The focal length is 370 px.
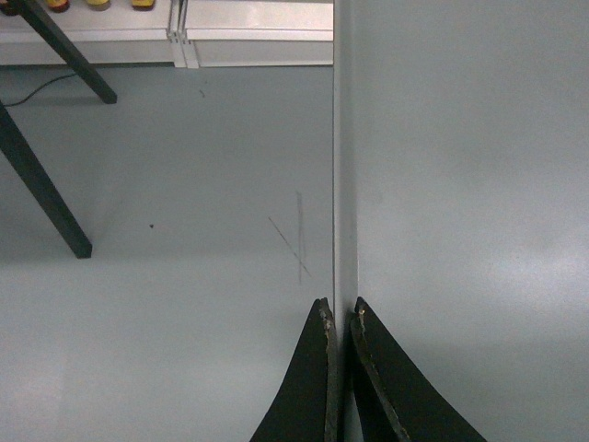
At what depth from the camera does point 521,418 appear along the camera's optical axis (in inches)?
3.80

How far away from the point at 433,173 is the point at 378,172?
0.02m

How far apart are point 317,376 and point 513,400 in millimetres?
61

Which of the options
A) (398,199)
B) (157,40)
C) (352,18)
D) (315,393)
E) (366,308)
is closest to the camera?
(315,393)

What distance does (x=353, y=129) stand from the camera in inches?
4.94

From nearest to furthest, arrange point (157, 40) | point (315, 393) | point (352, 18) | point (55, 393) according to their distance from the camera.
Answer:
point (315, 393)
point (352, 18)
point (55, 393)
point (157, 40)

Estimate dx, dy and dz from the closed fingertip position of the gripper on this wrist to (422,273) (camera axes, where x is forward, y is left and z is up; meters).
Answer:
(0.007, -0.025, 0.010)

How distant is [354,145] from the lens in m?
0.12

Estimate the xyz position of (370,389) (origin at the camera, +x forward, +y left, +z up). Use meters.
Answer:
(0.075, -0.013, -0.033)

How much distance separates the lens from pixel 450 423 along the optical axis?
0.06 meters

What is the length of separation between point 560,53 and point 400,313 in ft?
0.40

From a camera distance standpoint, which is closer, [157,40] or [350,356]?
[350,356]

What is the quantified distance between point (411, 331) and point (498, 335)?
0.02 metres

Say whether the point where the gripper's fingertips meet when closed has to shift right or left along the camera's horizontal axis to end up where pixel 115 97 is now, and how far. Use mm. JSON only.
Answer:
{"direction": "left", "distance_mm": 626}

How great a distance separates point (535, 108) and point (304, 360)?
5.02 inches

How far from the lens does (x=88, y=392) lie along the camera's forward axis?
0.86m

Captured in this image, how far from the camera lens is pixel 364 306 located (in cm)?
9.1

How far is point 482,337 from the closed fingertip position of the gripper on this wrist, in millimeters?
41

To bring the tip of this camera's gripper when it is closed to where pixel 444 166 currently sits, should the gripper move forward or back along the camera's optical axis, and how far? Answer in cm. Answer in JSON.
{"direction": "forward", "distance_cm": 2.5}

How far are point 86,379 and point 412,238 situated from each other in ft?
3.26

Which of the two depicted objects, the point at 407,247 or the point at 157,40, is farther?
the point at 157,40

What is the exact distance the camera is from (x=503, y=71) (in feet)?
0.47

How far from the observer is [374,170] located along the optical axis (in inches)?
4.74

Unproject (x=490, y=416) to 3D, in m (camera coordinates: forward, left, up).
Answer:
(0.096, -0.048, -0.049)

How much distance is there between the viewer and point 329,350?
0.253 ft

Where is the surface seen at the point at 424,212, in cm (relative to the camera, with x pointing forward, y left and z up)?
(11.8, -3.8, 0.5)
